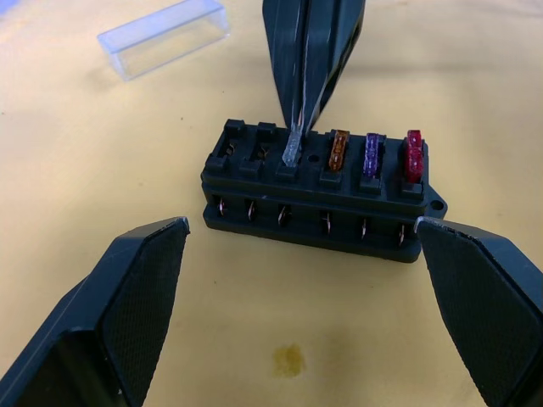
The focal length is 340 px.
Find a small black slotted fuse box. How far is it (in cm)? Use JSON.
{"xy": [355, 194], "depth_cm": 12.6}
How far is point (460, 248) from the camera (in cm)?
7.9
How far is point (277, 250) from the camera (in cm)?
14.7
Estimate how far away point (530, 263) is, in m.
0.07
